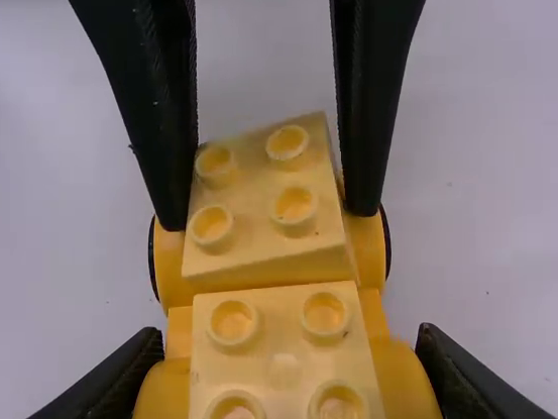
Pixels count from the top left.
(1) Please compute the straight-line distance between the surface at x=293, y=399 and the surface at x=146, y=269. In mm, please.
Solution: 77 mm
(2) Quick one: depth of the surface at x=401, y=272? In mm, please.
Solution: 121 mm
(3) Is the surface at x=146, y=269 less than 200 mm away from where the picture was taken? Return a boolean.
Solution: True
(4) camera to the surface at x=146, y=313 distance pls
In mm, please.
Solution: 117 mm
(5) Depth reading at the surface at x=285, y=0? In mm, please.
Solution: 229 mm
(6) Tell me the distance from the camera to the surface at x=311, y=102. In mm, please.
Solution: 172 mm
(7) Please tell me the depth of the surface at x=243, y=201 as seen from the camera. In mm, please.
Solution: 84 mm
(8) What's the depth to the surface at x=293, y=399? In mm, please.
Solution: 64 mm
